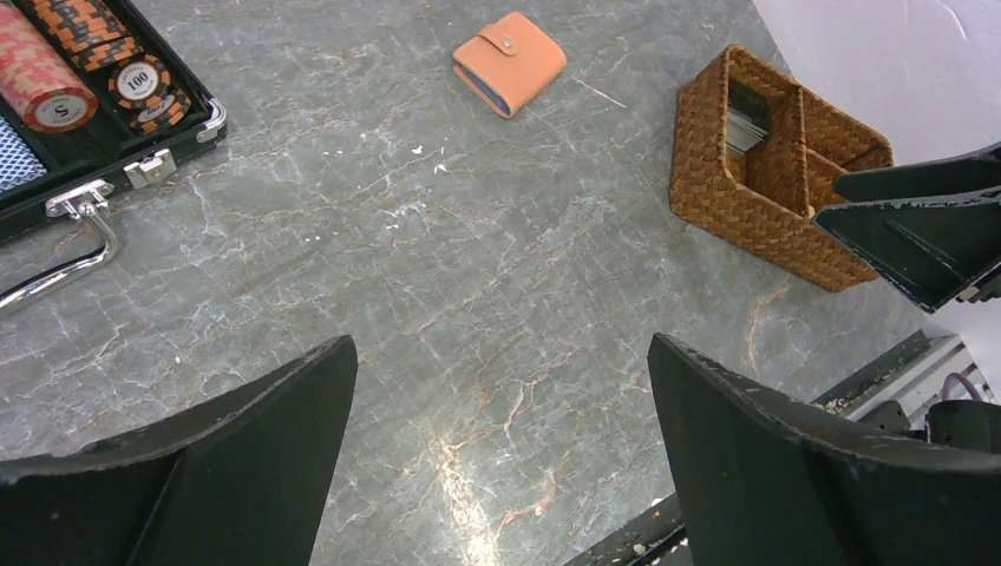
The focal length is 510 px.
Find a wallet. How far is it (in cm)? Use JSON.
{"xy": [509, 61], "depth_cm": 48.6}
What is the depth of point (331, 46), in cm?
43.5
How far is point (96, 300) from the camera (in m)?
0.311
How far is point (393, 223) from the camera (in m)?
0.407
